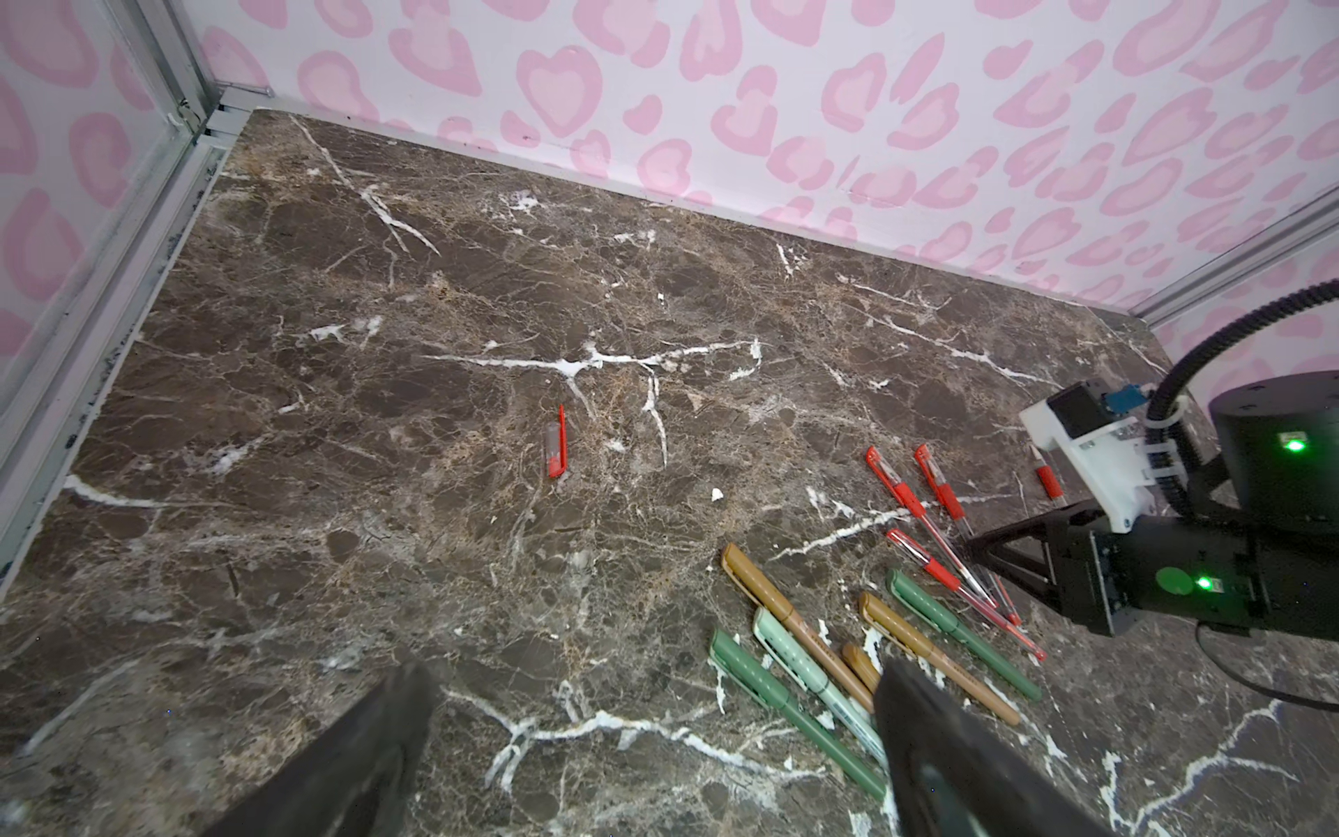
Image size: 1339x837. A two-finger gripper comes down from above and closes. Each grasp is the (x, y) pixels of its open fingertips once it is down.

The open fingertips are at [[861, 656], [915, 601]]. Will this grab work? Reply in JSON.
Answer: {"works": false, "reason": "blocked"}

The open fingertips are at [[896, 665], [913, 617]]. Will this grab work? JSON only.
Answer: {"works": true}

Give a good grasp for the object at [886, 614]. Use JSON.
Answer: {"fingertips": [[884, 654], [895, 605]]}

